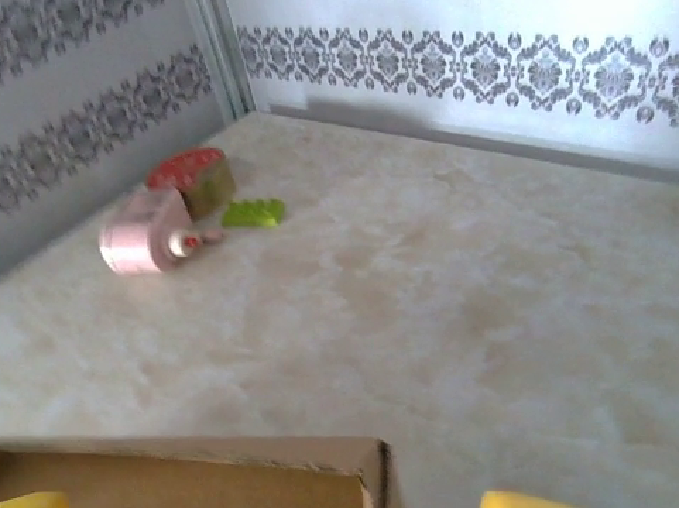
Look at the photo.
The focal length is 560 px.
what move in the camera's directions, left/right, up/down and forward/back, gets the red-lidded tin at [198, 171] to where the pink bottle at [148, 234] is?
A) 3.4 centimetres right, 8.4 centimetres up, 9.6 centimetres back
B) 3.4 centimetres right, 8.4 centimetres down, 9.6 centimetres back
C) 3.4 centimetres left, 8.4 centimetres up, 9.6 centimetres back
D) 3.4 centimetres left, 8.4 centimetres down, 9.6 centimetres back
D) 3.4 centimetres left, 8.4 centimetres down, 9.6 centimetres back
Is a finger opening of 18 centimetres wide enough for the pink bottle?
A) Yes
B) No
A) Yes
